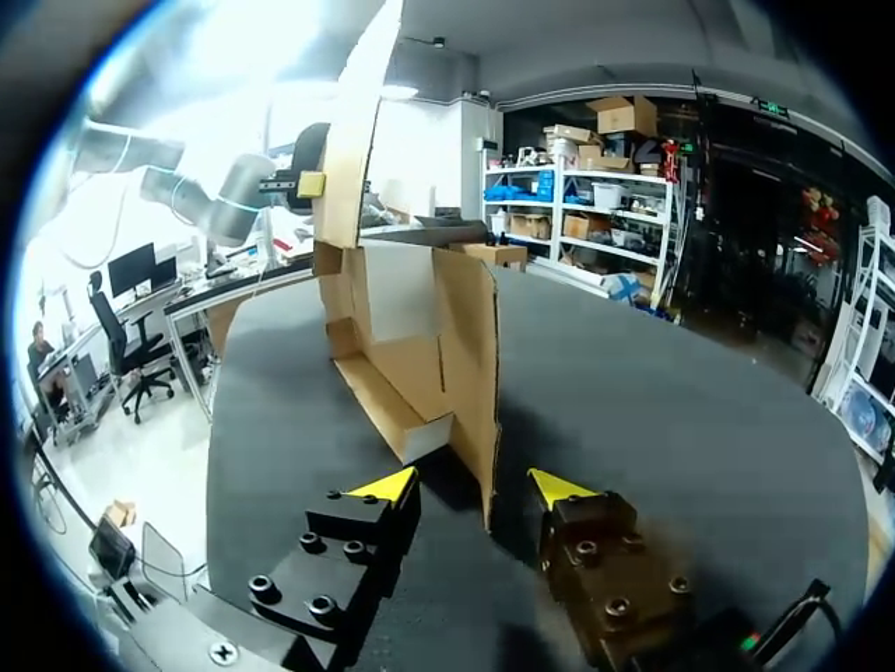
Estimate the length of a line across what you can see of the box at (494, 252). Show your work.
Actual size ≈ 58.0 cm
Opposite edges: (455, 244), (526, 259)
Size in pixels = √((526 - 455)² + (259 - 244)²) = 73 px
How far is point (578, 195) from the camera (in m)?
2.532
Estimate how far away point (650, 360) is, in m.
0.345
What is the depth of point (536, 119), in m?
2.884
